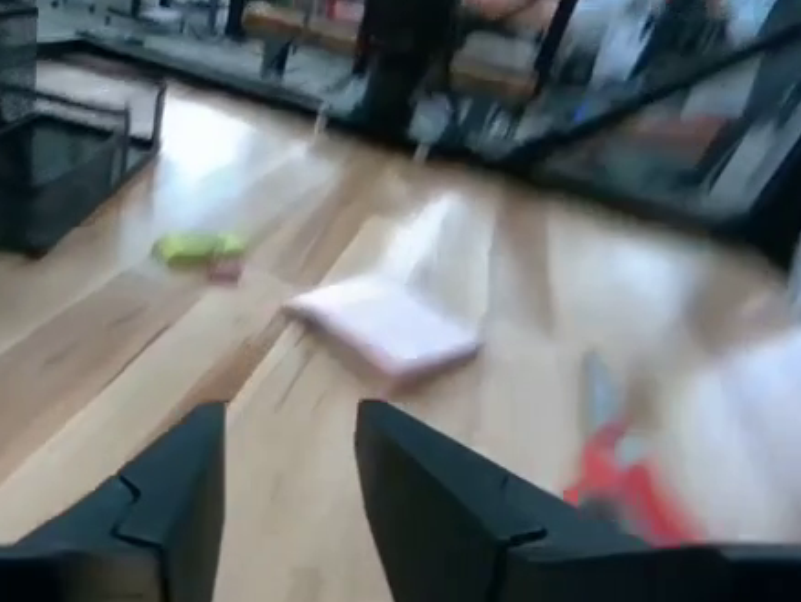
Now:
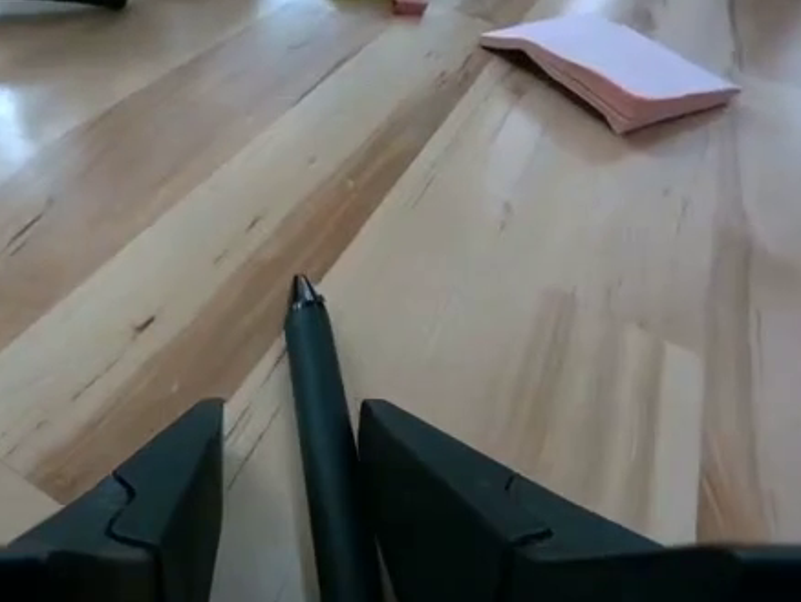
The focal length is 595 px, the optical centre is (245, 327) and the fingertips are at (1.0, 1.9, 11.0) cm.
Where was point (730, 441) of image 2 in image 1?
out of view
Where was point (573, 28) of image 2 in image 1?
[358, 293]
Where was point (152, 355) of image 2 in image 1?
out of view
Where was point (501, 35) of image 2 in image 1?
[297, 304]
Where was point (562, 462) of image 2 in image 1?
out of view
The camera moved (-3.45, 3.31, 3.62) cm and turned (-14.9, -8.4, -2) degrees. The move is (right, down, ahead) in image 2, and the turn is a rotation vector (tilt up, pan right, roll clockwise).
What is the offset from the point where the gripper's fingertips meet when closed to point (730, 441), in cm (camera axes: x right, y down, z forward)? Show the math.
In image 1: out of view, so can't triangulate
Estimated depth ≈ 12.7 cm
Right of the camera ≈ 10.5 cm
Down from the camera ≈ 2.5 cm
From the fingertips = (right, down, depth) - fingertips = (10.5, 2.5, 12.7) - (1.0, 1.9, 11.0) = (9.5, 0.6, 1.7) cm
Between the fingers? no
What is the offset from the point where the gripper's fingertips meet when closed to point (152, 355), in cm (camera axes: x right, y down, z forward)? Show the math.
In image 1: out of view, so can't triangulate
Estimated depth ≈ 12.4 cm
Right of the camera = (x - centre x) × depth / focal length = (152 - 245) × 12.4 / 595 = -1.9 cm
Down from the camera = (y - centre y) × depth / focal length = (355 - 327) × 12.4 / 595 = 0.6 cm
From the fingertips = (right, down, depth) - fingertips = (-1.9, 0.6, 12.4) - (1.0, 1.9, 11.0) = (-2.9, -1.3, 1.4) cm
Between the fingers? no
